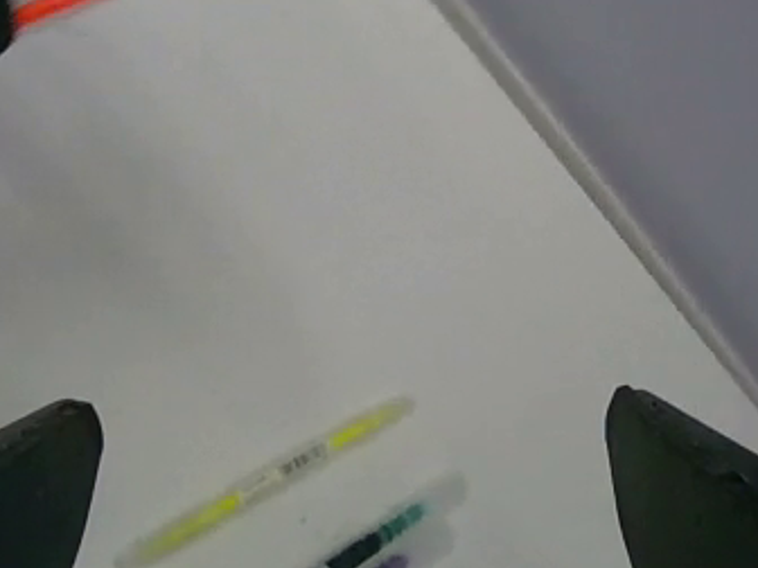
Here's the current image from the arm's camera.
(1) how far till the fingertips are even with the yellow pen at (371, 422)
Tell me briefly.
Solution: 13.9 cm.
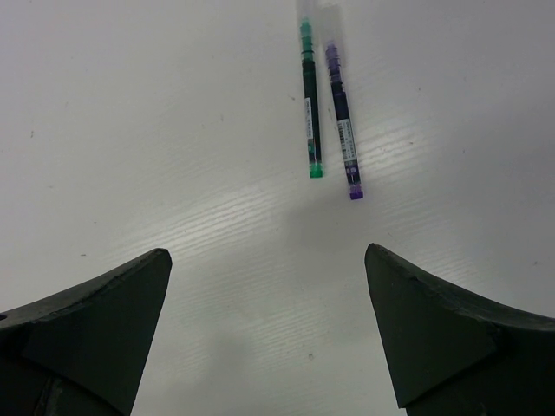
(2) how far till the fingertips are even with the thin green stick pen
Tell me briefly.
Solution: 12.1 cm.
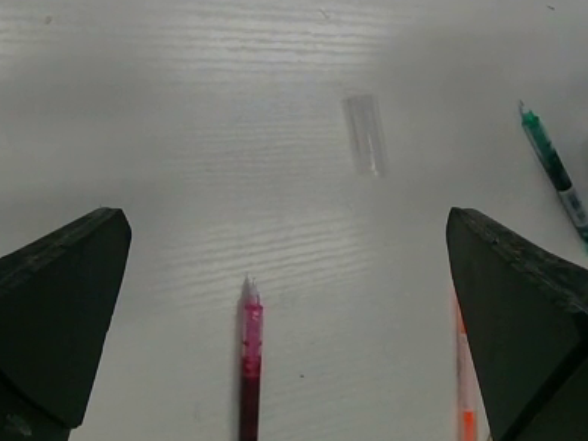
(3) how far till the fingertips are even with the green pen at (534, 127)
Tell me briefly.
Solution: 14.6 cm.
